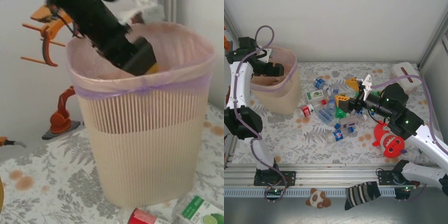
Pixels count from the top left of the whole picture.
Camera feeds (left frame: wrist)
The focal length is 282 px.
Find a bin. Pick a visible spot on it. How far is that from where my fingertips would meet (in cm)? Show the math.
Where the fingertips would meet: at (116, 181), depth ~ 9.4 cm
Bin: at (143, 136), depth ~ 46.2 cm
Ahead = object depth - fingertip depth = 46.2 - 9.4 = 36.8 cm
Right of the fingertips ~ 4.6 cm
Down from the fingertips ~ 6.1 cm
Total distance = sqrt(ahead**2 + right**2 + down**2) = sqrt(36.8**2 + 4.6**2 + 6.1**2) = 37.6 cm
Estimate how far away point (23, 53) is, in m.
0.712
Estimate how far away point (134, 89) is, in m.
0.414
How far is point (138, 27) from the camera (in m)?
0.605
